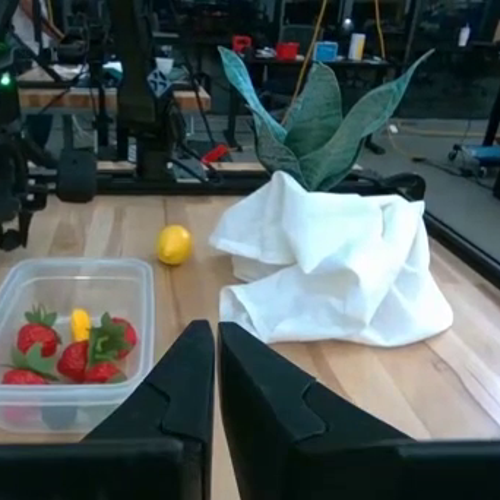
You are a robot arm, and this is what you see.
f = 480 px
Toward the white cloth at (326,249): must the yellow lemon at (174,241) shift left or right in the frame? Answer: right
What horizontal direction, left or right, takes the red strawberry at (73,358) to the white cloth at (326,249) in this picture? Answer: right
Does the white cloth at (326,249) measure over 30 cm across? Answer: no
